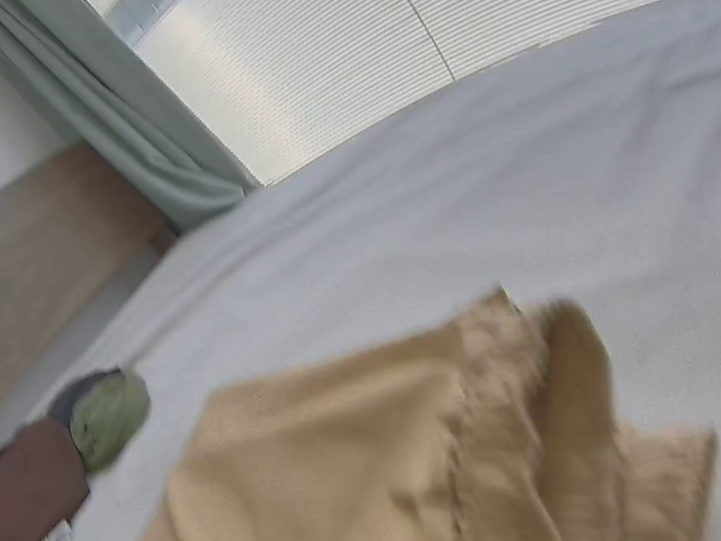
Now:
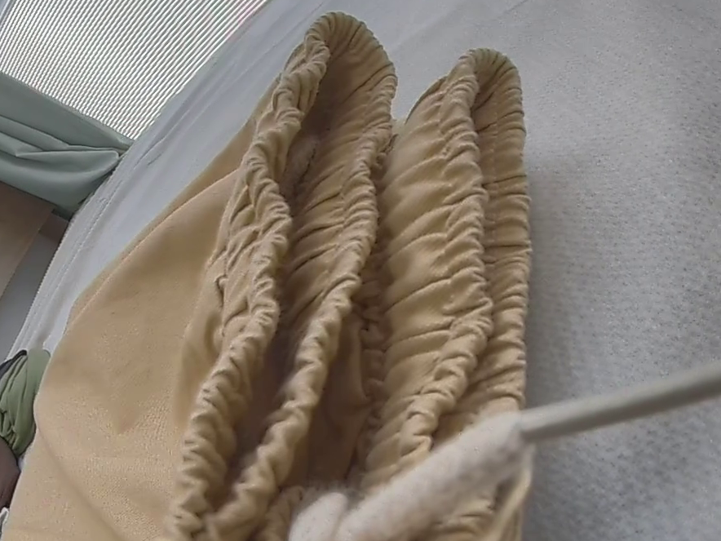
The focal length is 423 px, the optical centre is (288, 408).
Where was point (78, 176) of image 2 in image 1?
[200, 201]
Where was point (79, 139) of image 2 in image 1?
[210, 165]
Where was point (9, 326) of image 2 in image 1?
[93, 322]
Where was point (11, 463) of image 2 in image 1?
[81, 478]
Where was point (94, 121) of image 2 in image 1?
[227, 151]
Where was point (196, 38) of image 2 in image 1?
[348, 108]
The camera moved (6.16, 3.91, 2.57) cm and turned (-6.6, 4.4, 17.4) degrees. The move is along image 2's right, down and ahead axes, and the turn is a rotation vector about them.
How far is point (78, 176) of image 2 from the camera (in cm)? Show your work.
In image 1: (200, 201)
Lens distortion: too large to triangulate
Depth ≈ 103.1 cm
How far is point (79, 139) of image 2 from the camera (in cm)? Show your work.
In image 1: (210, 165)
Lens distortion: too large to triangulate
Depth ≈ 100.1 cm
